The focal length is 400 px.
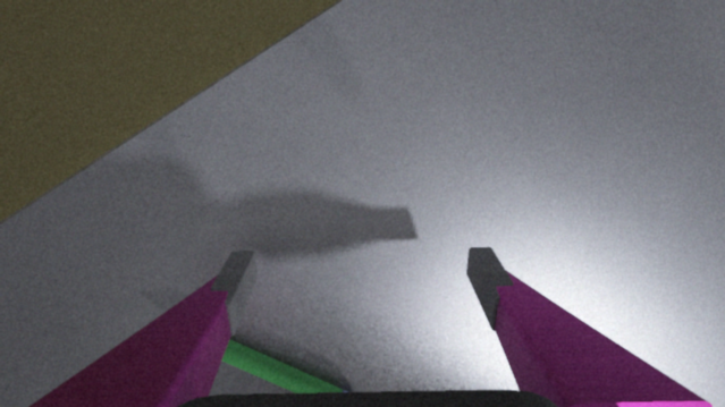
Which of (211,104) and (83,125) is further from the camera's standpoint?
(83,125)

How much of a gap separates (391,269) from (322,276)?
0.100 feet

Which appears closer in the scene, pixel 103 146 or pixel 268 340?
pixel 268 340

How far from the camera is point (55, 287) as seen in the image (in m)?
0.16

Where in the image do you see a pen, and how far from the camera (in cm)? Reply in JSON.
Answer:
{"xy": [275, 370], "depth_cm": 16.4}

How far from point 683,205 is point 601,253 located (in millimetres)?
49

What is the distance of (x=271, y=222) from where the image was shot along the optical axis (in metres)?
0.17

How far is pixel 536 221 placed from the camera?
0.612 feet

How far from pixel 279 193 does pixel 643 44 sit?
188 mm

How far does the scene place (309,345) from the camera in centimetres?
17.3

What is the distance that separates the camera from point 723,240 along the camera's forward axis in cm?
19.7

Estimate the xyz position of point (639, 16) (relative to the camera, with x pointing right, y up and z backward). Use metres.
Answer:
(0.135, 0.091, -0.196)

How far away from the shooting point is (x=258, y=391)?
0.17m

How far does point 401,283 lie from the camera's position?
0.18m

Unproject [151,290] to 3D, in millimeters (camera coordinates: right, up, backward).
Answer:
(-88, -36, -167)

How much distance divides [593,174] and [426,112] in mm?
86

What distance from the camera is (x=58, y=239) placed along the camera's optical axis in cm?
16.4

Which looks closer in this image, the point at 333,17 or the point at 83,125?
the point at 333,17
